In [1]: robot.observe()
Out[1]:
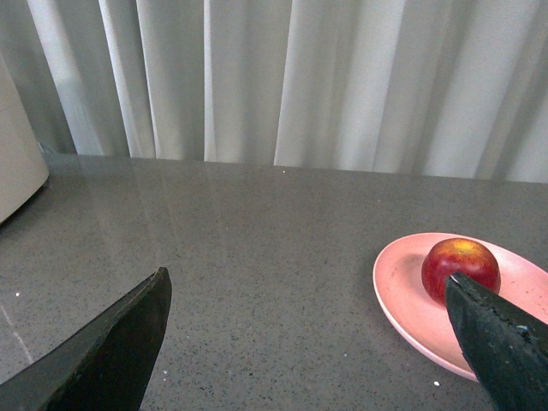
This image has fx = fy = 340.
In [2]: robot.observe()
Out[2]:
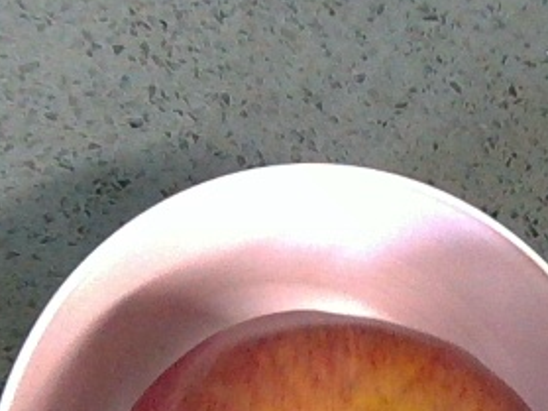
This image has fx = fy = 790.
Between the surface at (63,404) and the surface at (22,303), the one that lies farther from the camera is the surface at (22,303).
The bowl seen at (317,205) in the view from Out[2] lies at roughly 0.143 m from the camera.
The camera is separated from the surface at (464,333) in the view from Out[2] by 0.157 m.
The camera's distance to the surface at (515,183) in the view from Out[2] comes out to 0.211 m.
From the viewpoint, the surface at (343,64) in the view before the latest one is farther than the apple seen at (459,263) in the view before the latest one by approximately 0.271 m.
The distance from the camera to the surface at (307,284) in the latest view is 0.165 m.
